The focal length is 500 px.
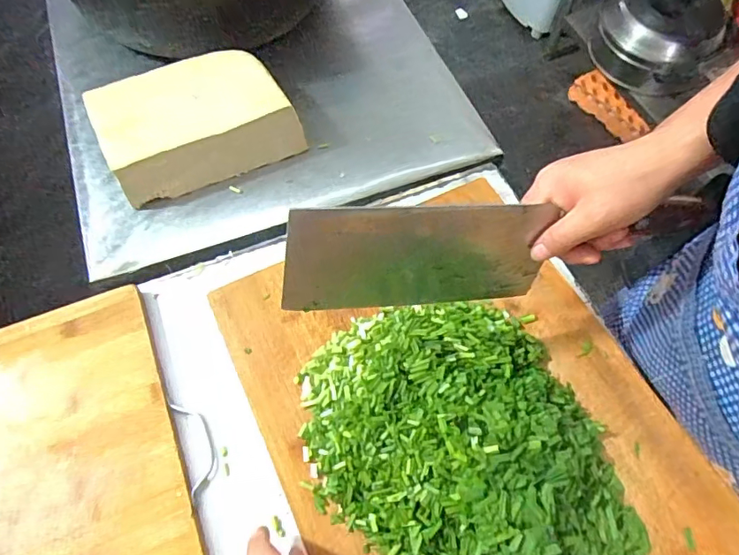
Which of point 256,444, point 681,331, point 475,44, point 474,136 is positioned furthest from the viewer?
point 475,44

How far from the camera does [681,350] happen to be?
40.3 centimetres

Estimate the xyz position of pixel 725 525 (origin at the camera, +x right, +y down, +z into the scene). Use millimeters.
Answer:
(287, 200, 403)

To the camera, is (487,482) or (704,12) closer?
(487,482)

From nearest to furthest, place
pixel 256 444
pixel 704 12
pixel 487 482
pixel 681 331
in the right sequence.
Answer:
pixel 487 482 → pixel 681 331 → pixel 256 444 → pixel 704 12

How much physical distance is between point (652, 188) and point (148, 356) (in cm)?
43.5

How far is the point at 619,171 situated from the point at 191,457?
0.405 m

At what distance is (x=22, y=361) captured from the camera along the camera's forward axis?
456mm

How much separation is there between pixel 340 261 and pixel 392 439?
153 millimetres

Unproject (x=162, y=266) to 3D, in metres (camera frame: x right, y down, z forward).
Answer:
(-0.222, -0.012, 0.535)

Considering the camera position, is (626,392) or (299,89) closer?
(626,392)

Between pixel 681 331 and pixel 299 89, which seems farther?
pixel 299 89

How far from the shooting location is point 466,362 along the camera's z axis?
430mm

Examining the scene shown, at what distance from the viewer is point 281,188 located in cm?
58.8

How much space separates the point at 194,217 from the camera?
56.7cm

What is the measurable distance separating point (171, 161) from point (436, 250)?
328 mm

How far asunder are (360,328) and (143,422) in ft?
0.680

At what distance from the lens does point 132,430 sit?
17.08 inches

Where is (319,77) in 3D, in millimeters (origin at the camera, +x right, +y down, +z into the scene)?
(-66, -265, 659)

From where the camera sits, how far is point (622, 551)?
1.253 feet

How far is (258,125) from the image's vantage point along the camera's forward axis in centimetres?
55.4

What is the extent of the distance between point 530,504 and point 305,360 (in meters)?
0.223

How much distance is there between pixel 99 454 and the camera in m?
0.424
